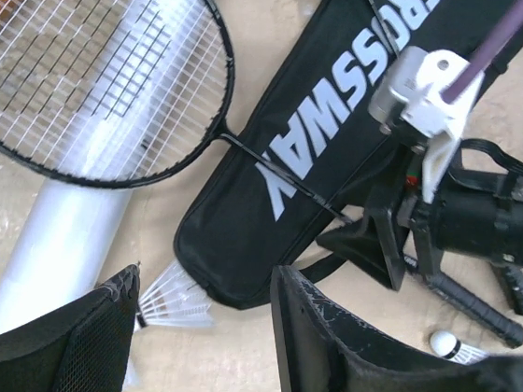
Suppose the picture were reflected as in a mirror. Where would the gripper sit relative to the white tube at (x=64, y=240), right or left?
Left
If someone looked at this image through the back of the sheet, on which side of the white tube at (x=64, y=240) would they see the shuttlecock at (x=450, y=349), right or left?
Left
Suppose a check flags an error unless the shuttlecock at (x=450, y=349) sits left of the gripper from the camera's view. Would the check pass?
No
